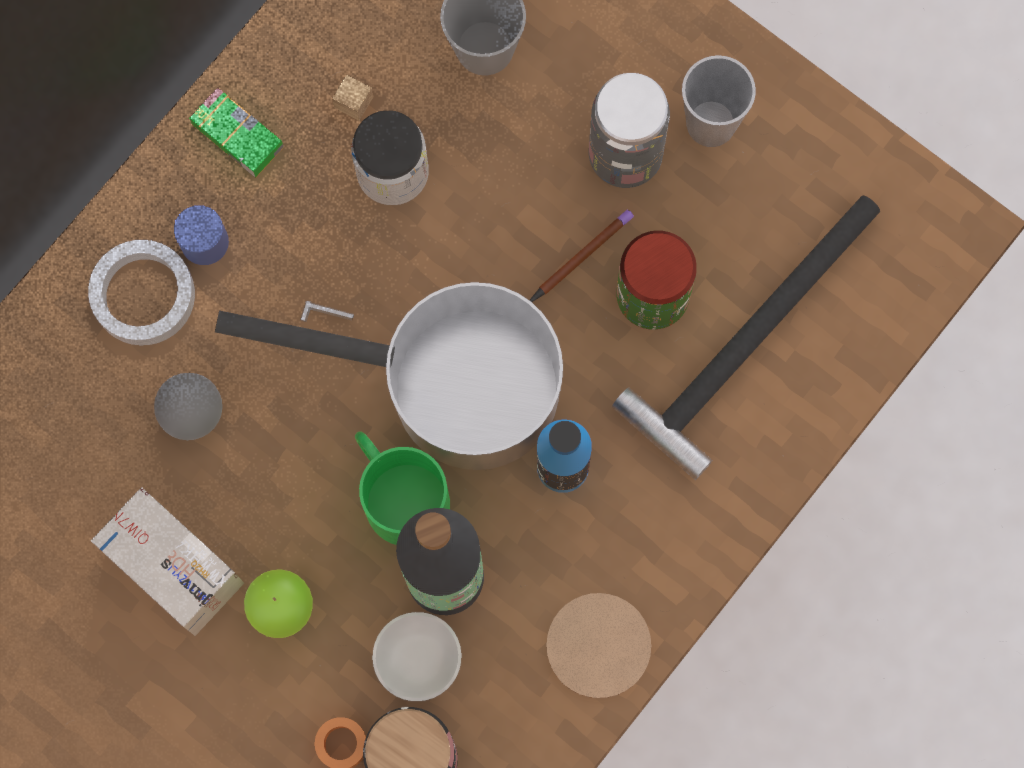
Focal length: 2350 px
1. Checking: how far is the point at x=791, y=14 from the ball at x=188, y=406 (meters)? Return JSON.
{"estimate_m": 1.22}
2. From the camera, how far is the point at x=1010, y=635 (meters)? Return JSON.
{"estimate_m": 2.97}
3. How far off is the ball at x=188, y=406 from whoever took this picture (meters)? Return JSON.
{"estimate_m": 2.29}
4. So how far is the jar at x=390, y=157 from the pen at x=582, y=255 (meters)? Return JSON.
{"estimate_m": 0.22}
